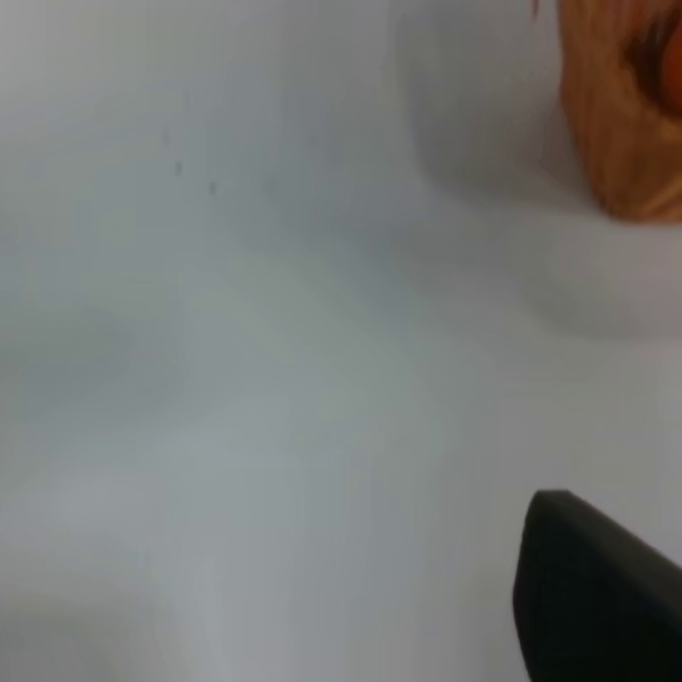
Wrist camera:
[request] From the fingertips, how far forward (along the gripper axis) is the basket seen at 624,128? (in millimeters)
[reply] 323 millimeters
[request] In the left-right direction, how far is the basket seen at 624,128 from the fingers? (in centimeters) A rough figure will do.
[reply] 19 centimeters to the right
